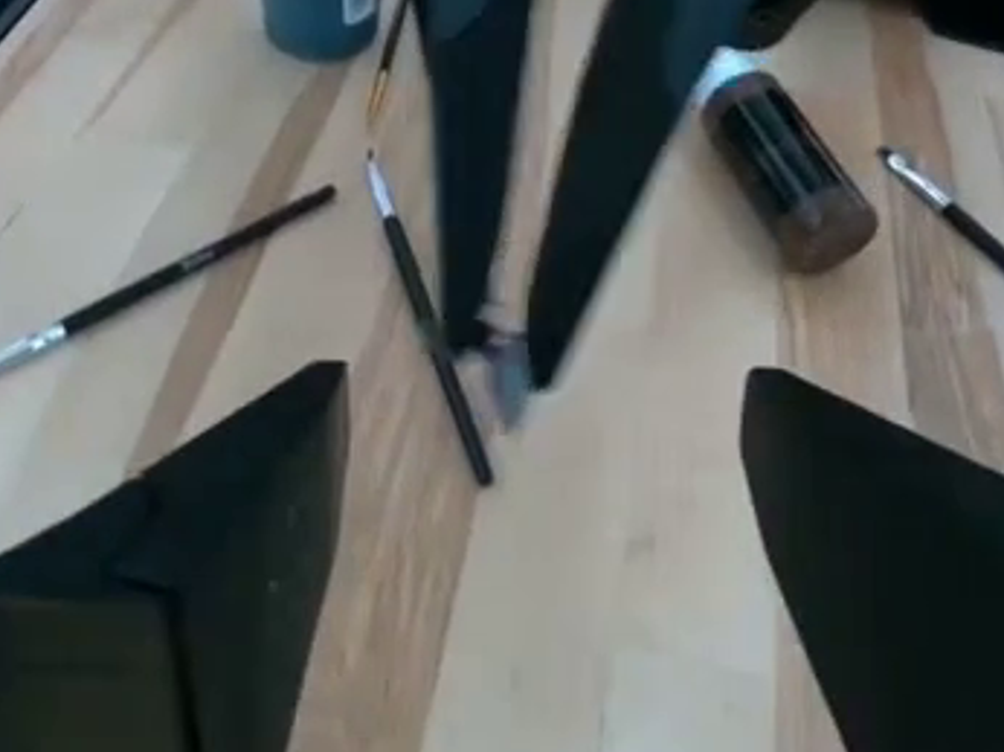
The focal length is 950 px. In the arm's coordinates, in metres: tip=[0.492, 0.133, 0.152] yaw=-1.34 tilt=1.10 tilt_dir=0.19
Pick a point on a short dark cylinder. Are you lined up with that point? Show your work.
Short dark cylinder: pixel (790, 178)
Going straight down, the gripper lands: below the image
Error right in the image ≈ 0.115 m
Error up in the image ≈ 0.179 m
Image right, in the arm's axes = (cos(yaw), sin(yaw)) = (cos(-1.34), sin(-1.34)) = (0.229, -0.973)
Image up, in the arm's axes = (-sin(yaw), cos(yaw)) = (0.973, 0.229)
Move = error right * image right + error up * image up = 0.115 * (0.229, -0.973) + 0.179 * (0.973, 0.229) = (0.201, -0.071) m
Target = tip + move = (0.492, 0.133) + (0.201, -0.071) = (0.693, 0.062) m
Distance to move = sqrt(0.201^2 + (-0.071)^2) = 0.213 m
Lined up (within 0.02 m)? 0.213 >= 0.02, so no
